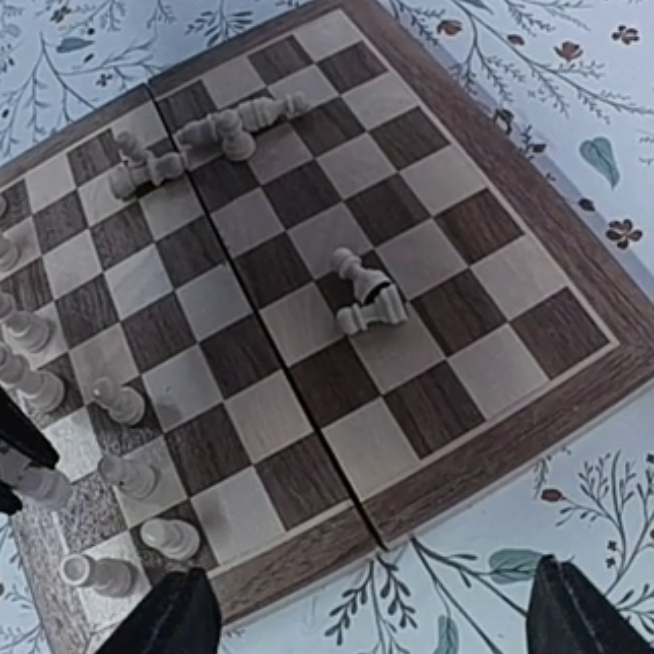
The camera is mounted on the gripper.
> Does the direction the gripper faces take it within 4 cm of the board @ [195, 291]?
A. Yes
B. No
B
> gripper pushed 38 cm where it points... still short of the pale pawn @ [27, 332]?
A. Yes
B. No
B
> Suppose you drive the end effector forward by 30 cm. Would you still come up short of the board @ [195, 291]?
A. Yes
B. No
B
> Looking at the image, is the pale pawn @ [27, 332] situated on the gripper's left or right?
A. right
B. left
B
